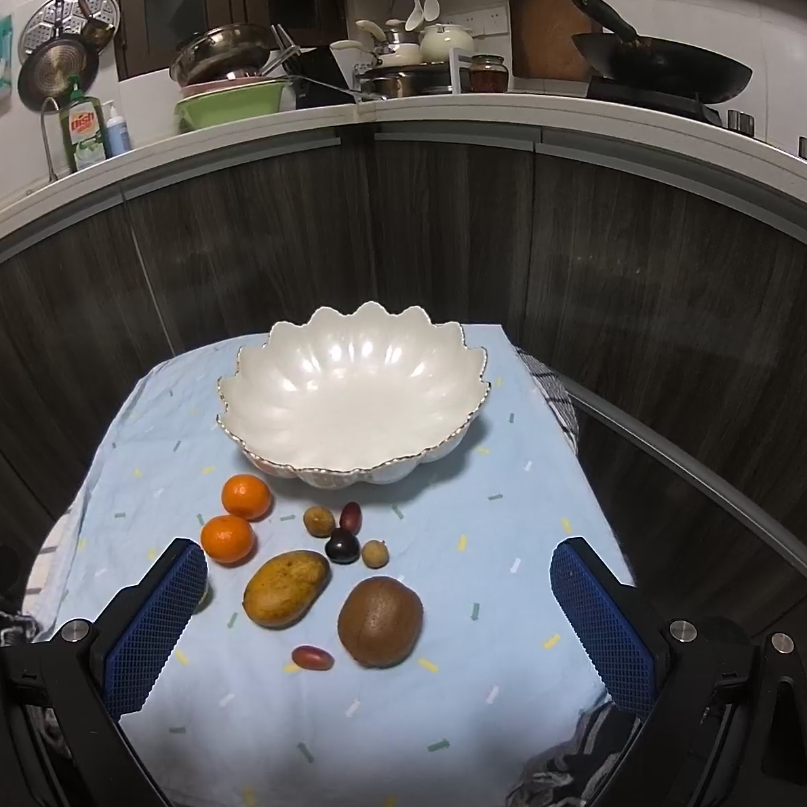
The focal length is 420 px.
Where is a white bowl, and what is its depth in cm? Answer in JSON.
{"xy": [339, 400], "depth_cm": 48.5}
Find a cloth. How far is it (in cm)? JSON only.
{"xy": [430, 740], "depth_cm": 21.3}
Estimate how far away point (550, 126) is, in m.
0.366
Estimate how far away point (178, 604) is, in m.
0.087
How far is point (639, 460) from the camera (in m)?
0.500
